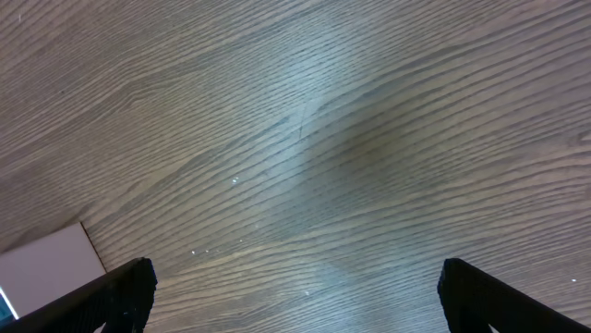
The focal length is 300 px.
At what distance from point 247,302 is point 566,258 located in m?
0.340

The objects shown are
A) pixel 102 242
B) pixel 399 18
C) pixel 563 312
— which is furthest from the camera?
pixel 102 242

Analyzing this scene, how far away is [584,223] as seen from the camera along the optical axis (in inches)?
11.28

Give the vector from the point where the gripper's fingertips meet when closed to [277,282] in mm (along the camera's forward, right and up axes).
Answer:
(253, -18, -101)

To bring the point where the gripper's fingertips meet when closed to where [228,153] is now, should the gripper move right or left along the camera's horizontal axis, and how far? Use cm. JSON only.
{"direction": "left", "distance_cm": 7.0}

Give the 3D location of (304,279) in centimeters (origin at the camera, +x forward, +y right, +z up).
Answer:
(34.2, 1.3, -13.1)

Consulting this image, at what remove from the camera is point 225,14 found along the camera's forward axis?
0.981 ft

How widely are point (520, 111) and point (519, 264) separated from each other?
6.08 inches

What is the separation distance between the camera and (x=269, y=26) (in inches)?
11.62

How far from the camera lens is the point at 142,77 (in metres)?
0.324

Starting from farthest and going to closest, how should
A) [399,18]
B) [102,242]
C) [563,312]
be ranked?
[102,242] > [563,312] > [399,18]

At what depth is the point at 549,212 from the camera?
11.39 inches

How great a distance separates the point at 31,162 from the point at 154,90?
19.4 centimetres

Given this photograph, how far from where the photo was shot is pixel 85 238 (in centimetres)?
37.0

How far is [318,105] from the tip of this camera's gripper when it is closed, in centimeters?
23.0

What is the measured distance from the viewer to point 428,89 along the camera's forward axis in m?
0.284

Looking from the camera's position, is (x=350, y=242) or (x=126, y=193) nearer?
(x=350, y=242)

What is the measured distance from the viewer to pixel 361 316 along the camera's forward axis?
340 mm

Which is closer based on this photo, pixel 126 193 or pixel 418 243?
pixel 418 243

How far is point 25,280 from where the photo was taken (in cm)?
29.3

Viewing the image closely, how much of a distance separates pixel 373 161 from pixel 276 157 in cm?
10.0

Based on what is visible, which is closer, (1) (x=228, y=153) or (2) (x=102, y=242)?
(1) (x=228, y=153)

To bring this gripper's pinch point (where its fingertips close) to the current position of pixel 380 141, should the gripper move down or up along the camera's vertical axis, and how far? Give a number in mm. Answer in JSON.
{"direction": "up", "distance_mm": 58}

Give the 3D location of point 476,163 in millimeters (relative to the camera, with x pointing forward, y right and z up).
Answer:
(291, 179, 2)

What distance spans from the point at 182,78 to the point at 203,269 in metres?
0.222

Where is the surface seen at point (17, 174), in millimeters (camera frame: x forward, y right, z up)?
(374, -348, -11)

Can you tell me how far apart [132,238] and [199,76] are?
21.4cm
